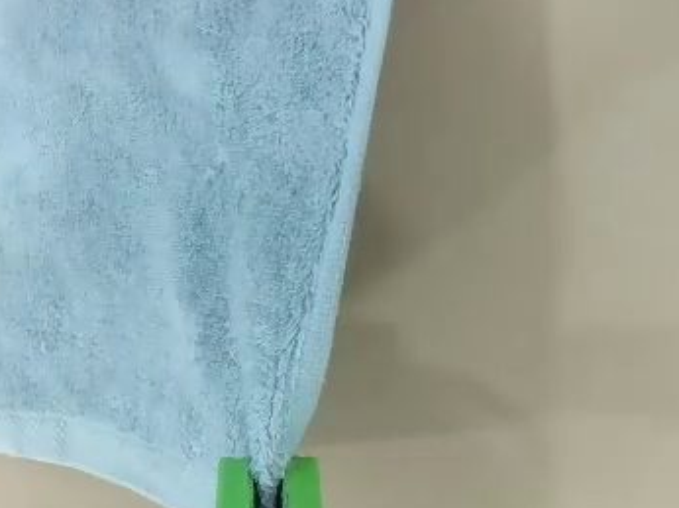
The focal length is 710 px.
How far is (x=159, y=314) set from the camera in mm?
223

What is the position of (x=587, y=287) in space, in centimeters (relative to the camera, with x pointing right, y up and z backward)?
(7.5, -0.9, -20.7)

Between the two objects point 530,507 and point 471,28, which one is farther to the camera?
point 530,507

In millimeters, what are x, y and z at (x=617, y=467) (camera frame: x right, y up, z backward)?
(93, -68, -216)

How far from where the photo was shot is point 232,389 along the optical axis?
8.65 inches

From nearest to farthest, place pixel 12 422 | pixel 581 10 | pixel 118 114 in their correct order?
pixel 581 10
pixel 118 114
pixel 12 422

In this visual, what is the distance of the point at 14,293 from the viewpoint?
23.2 centimetres

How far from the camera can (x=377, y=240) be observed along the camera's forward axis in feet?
0.70

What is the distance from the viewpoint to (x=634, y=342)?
207 mm

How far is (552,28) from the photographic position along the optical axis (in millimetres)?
194

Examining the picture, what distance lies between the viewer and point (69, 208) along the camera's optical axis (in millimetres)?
222

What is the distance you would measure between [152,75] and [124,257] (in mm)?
59

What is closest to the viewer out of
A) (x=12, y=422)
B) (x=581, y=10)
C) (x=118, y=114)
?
(x=581, y=10)

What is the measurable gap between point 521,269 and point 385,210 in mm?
44

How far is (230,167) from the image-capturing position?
7.95 inches

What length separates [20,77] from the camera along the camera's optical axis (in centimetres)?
21.6

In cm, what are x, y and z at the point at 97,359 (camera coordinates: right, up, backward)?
(-8.2, -3.6, -23.1)

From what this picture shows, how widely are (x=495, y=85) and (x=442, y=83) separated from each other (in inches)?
0.60

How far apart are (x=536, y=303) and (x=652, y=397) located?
5.0 centimetres

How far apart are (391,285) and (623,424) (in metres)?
0.09

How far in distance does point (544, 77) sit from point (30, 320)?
0.19 metres

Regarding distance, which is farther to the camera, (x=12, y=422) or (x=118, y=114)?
(x=12, y=422)

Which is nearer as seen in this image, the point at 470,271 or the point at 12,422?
the point at 470,271
